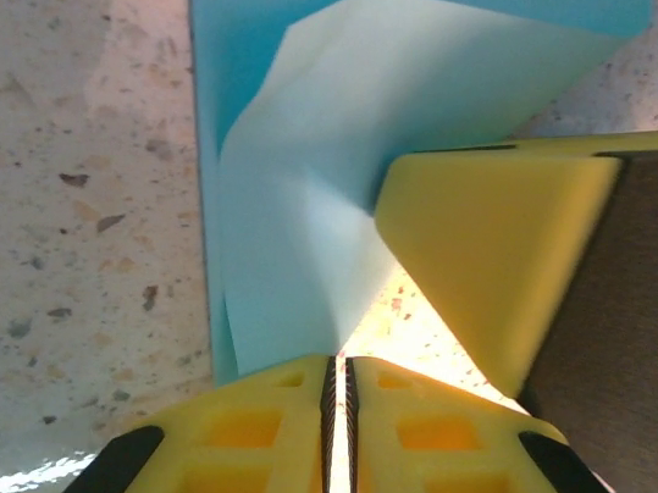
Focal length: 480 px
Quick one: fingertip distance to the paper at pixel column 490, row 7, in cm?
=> 7.8
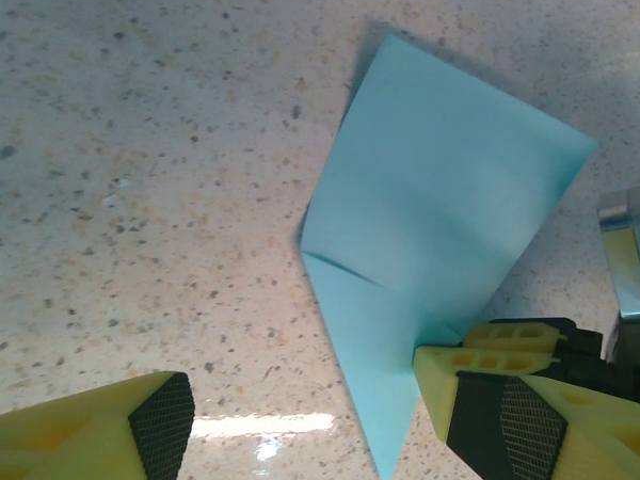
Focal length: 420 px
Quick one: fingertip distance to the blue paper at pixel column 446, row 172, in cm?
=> 13.6
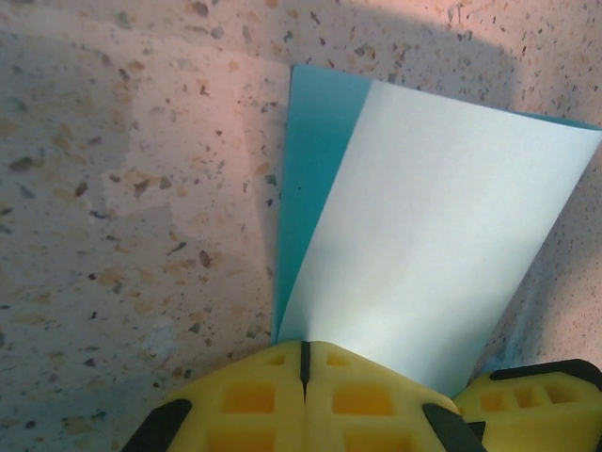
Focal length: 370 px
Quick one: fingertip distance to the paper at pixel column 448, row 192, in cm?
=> 5.8
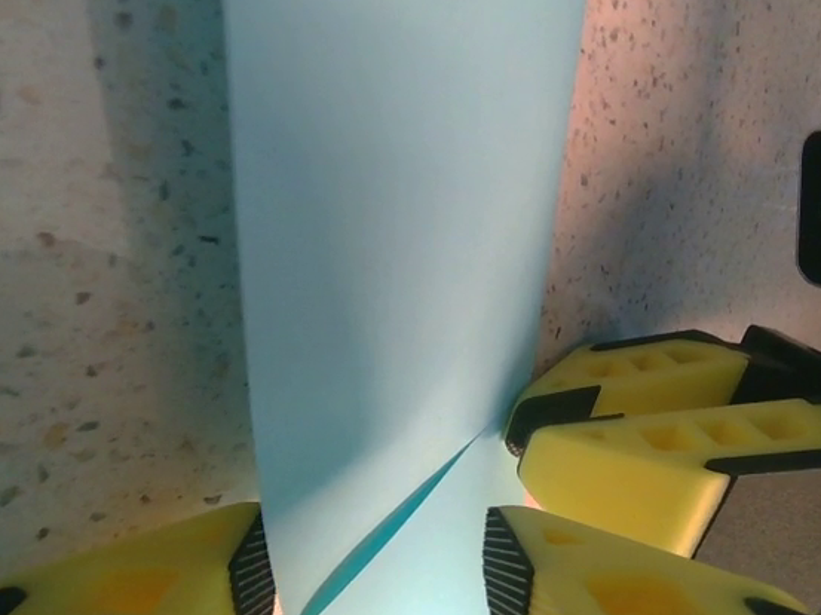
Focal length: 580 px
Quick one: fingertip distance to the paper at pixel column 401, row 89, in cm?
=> 7.2
